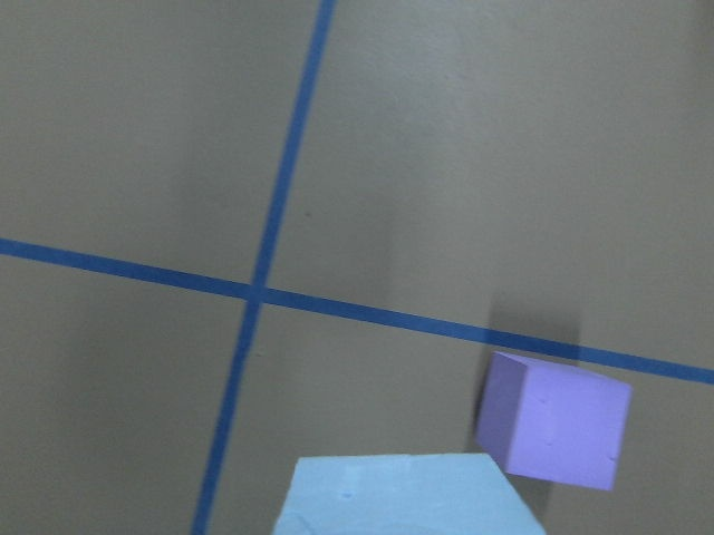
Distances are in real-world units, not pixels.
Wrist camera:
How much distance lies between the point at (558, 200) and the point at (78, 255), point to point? 0.314 meters
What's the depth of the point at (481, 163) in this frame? 0.344 meters
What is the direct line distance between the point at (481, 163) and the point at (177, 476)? 0.281 meters
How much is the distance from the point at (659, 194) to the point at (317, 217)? 0.235 meters
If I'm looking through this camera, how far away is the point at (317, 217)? 0.335 meters
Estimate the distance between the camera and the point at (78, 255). 0.323 meters
